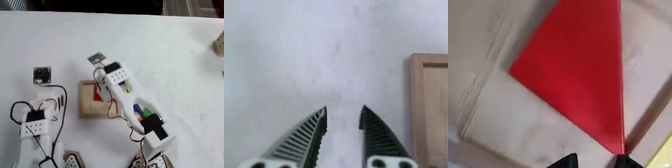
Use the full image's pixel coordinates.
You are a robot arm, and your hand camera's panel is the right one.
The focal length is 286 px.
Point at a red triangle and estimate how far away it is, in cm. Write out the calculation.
Position in the image: (579, 60)
Edge pixels: (512, 65), (621, 61)
Size in the image = √((621 − 512)² + (65 − 61)²) = 109 px
Physical size ≈ 5.0 cm
Distance = focal length × physical size / size in the image = 286 × 5.0 / 109 = 13.1 cm
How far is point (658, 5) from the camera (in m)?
0.118
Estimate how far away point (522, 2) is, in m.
0.123
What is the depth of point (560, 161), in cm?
12.1
